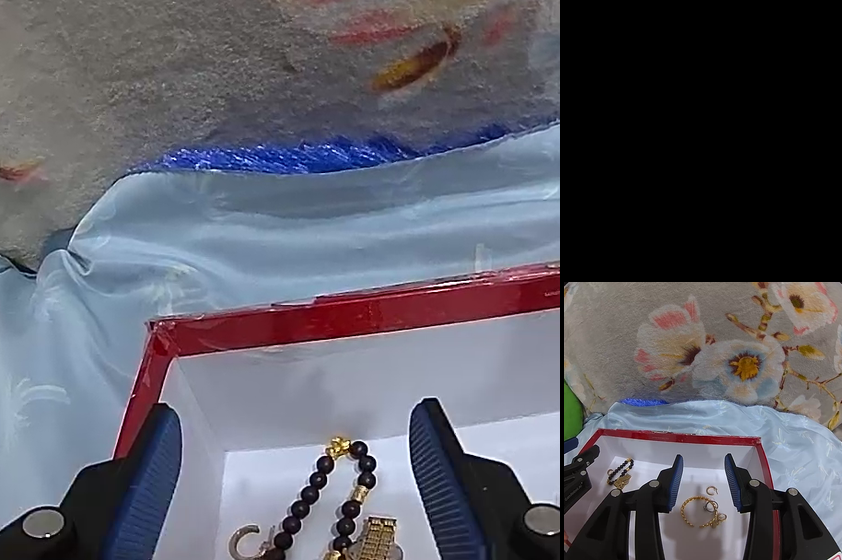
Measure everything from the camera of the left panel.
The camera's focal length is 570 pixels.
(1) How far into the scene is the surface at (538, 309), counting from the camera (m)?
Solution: 0.195 m
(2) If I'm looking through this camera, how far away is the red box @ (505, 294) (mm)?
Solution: 191 mm
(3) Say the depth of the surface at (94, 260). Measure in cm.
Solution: 33.2 cm
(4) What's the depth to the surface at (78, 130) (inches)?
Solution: 12.7 in
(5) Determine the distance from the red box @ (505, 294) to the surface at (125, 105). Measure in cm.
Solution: 23.6 cm
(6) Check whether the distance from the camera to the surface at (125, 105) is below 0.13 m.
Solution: no
